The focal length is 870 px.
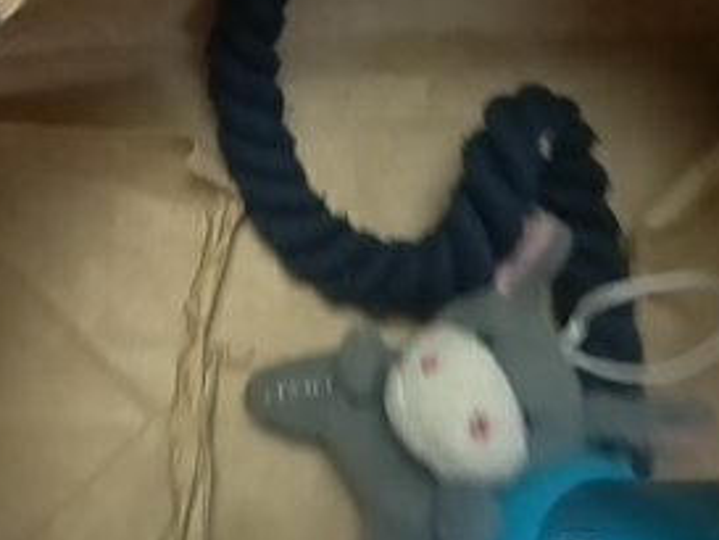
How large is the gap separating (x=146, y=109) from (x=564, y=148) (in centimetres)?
9.8

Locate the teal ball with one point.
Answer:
(538, 509)

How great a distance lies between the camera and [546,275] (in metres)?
0.20

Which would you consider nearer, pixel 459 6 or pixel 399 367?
pixel 399 367

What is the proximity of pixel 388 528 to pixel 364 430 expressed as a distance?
22mm

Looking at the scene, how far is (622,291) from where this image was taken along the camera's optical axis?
0.703ft

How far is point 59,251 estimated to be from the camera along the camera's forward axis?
0.678 feet

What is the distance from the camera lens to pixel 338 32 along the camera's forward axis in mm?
219

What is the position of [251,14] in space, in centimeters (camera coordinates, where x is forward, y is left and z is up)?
(19.3, 2.3, 5.7)

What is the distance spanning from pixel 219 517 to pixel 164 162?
3.40 inches

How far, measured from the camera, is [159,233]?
8.27 inches

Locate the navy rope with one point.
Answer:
(293, 222)

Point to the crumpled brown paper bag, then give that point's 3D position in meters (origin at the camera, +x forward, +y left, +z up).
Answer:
[9,306], at (0.204, 0.085, -0.009)

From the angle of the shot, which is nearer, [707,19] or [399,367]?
[399,367]

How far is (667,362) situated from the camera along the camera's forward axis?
0.22 m

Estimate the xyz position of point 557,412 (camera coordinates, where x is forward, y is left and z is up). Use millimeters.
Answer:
(186, -39, -28)

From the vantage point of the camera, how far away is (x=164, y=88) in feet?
0.70

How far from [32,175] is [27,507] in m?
0.08

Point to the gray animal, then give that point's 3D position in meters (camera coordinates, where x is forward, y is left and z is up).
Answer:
(454,425), at (0.175, -0.018, -0.030)

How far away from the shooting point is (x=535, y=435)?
184mm

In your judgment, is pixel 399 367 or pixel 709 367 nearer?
pixel 399 367
